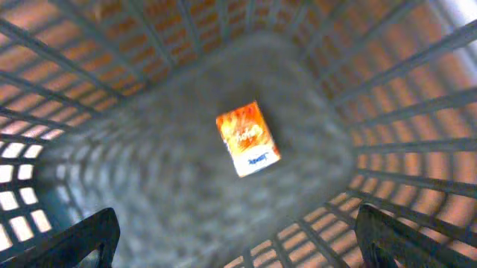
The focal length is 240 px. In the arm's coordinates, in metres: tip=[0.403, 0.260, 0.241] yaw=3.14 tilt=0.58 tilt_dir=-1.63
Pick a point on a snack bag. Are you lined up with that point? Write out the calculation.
Snack bag: at (242, 126)
Where the gripper would land: (231, 182)
Gap right in the image ~ 0.012 m
Gap up in the image ~ 0.065 m
Image right, in the arm's axes = (cos(yaw), sin(yaw)) = (cos(3.14), sin(3.14)) = (-1.000, 0.002)
Image up, in the arm's axes = (-sin(yaw), cos(yaw)) = (-0.002, -1.000)
Move = gap right * image right + gap up * image up = 0.012 * (-1.000, 0.002) + 0.065 * (-0.002, -1.000) = (-0.012, -0.065) m
Goal = tip + move = (0.403, 0.260) + (-0.012, -0.065) = (0.391, 0.195) m
Distance to move = sqrt((-0.012)**2 + (-0.065)**2) = 0.066 m
Lined up (within 0.02 m)? 0.066 >= 0.02, so no
